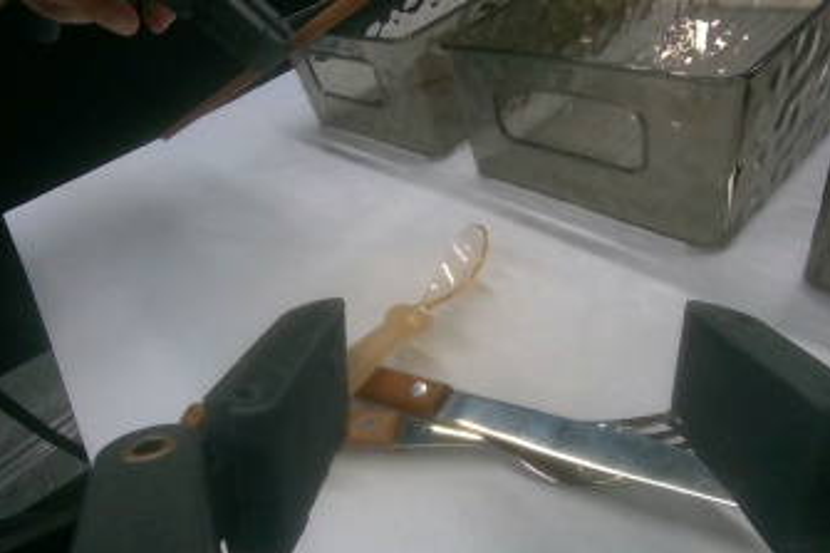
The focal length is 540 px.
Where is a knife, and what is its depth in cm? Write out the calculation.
Position in the image: (628, 455)
Edge pixels: (542, 453), (552, 415)
Span in pixels = sqrt((552 - 542)^2 + (453 - 415)^2) = 39 px
Physical span ≈ 1.3 cm
Depth = focal length * physical span / span in pixels = 540 * 1.3 / 39 = 18.0 cm
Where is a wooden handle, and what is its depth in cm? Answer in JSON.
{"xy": [417, 395], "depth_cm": 19.5}
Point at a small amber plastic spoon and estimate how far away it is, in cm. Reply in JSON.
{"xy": [407, 318], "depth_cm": 21.4}
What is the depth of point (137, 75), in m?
0.875
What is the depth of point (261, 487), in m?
0.067
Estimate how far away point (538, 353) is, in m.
0.214
